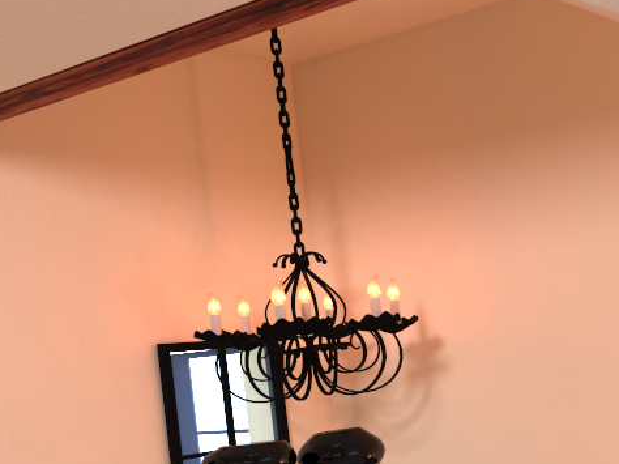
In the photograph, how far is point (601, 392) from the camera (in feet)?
9.84

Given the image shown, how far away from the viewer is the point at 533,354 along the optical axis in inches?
124

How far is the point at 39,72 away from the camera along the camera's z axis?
2.37m

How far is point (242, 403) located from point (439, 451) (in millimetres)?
596

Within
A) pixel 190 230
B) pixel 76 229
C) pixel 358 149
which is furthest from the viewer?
pixel 358 149

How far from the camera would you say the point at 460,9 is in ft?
11.0

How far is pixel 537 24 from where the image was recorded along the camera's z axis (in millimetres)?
3188

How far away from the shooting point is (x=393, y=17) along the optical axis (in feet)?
11.1

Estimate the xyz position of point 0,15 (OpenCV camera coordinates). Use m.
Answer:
(-0.55, -0.39, 2.24)

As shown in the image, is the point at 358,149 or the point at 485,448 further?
the point at 358,149

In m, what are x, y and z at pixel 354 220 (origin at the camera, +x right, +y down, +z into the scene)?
(0.14, -0.04, 3.60)

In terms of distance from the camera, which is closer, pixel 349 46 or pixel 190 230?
pixel 190 230

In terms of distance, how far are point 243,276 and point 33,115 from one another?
771 millimetres

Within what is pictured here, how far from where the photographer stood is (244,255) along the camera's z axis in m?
3.51

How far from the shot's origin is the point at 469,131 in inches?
131

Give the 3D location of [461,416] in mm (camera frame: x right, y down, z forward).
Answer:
(439, 532, 3310)

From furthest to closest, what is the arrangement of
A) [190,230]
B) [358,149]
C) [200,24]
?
[358,149]
[190,230]
[200,24]

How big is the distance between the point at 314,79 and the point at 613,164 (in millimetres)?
1111

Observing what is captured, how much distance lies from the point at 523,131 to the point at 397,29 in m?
0.54

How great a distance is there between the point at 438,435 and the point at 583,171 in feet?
2.93

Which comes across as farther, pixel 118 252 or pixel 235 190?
pixel 235 190

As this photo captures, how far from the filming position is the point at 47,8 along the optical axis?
85.8 inches

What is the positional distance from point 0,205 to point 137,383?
0.58 metres
